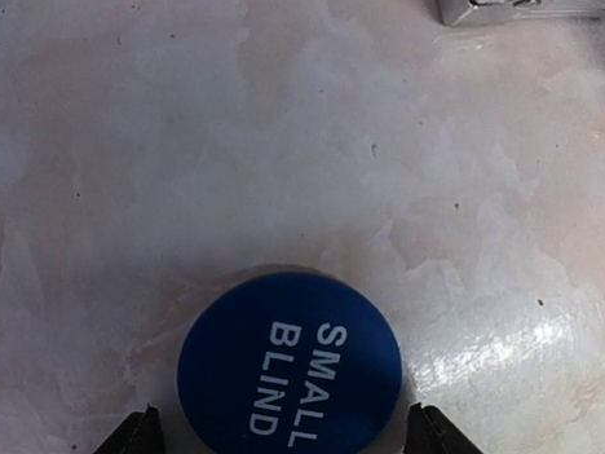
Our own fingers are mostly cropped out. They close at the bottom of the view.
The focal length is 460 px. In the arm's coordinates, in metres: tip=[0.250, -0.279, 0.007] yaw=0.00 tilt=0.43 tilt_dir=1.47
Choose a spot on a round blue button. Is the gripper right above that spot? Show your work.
Round blue button: pixel (292, 374)
Spot straight below the gripper: (283, 432)
Offset right in the picture ≈ 0.002 m
Offset up in the picture ≈ 0.015 m
Picture right, in the arm's axes = (cos(yaw), sin(yaw)) = (cos(0.00), sin(0.00)) = (1.000, 0.000)
Picture up, in the arm's axes = (-sin(yaw), cos(yaw)) = (0.000, 1.000)
Move = offset right × picture right + offset up × picture up = 0.002 × (1.000, 0.000) + 0.015 × (0.000, 1.000) = (0.002, 0.015) m
Goal = tip + move = (0.250, -0.279) + (0.002, 0.015) = (0.252, -0.264) m
Length of the move = √(0.002² + 0.015²) = 0.015 m
Lined up (within 0.02 m)? 0.015 < 0.02, so yes
